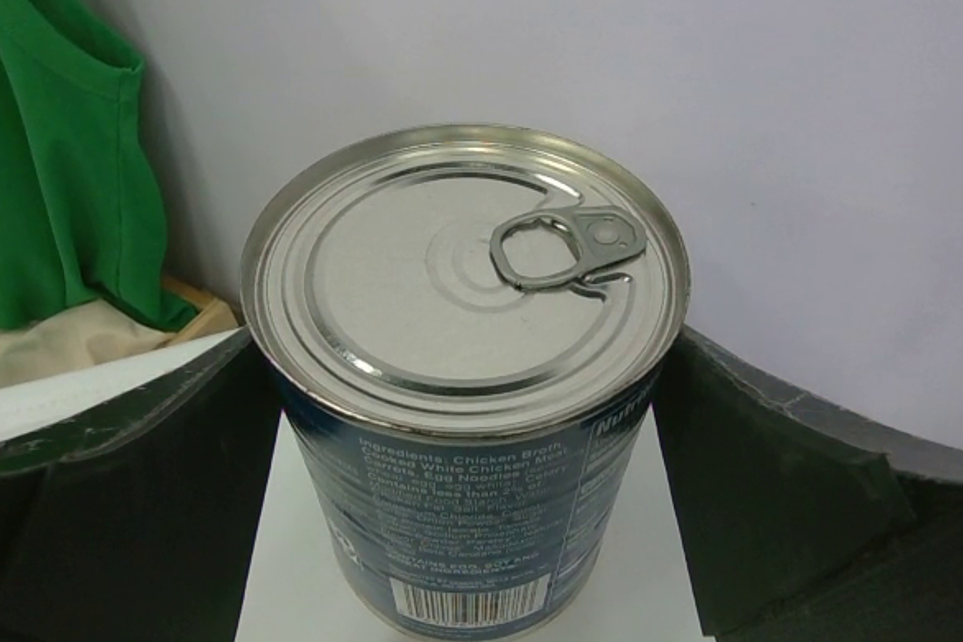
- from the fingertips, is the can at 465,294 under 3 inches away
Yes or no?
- yes
